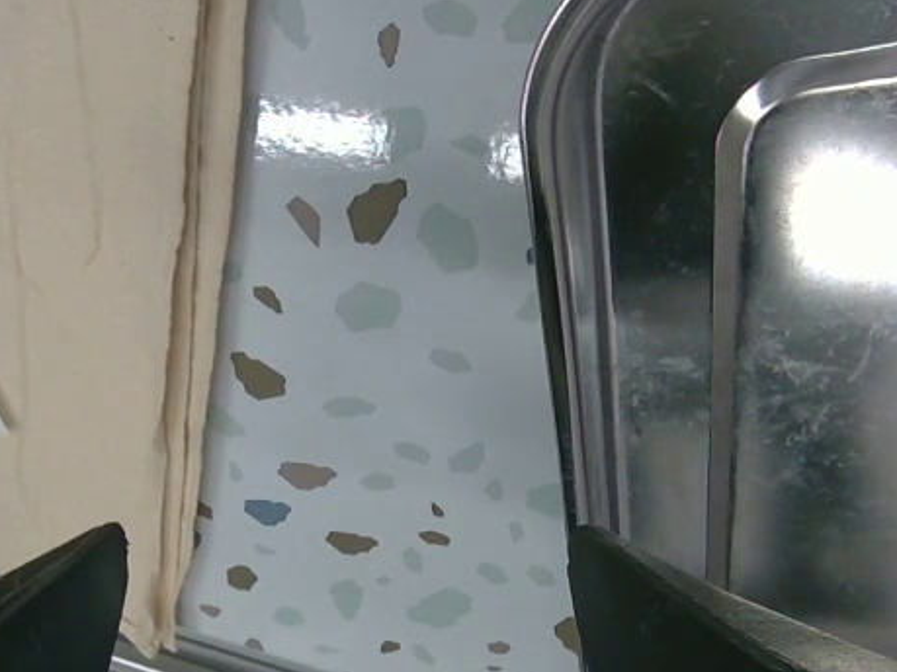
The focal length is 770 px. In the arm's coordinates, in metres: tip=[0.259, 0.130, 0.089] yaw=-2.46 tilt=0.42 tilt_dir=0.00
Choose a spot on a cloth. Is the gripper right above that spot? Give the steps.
Cloth: pixel (32, 120)
Where the gripper would land: (447, 352)
Offset right in the image ≈ -0.117 m
Offset up in the image ≈ 0.055 m
Image right, in the arm's axes = (cos(yaw), sin(yaw)) = (cos(-2.46), sin(-2.46)) = (-0.777, -0.630)
Image up, in the arm's axes = (-sin(yaw), cos(yaw)) = (0.630, -0.777)
Move = offset right · image right + offset up · image up = -0.117 · (-0.777, -0.630) + 0.055 · (0.630, -0.777) = (0.126, 0.031) m
New position = tip + move = (0.259, 0.130) + (0.126, 0.031) = (0.385, 0.161) m
Distance to move = √(0.126² + 0.031²) = 0.130 m
Lined up (within 0.02 m)? 0.130 ≥ 0.02, so no
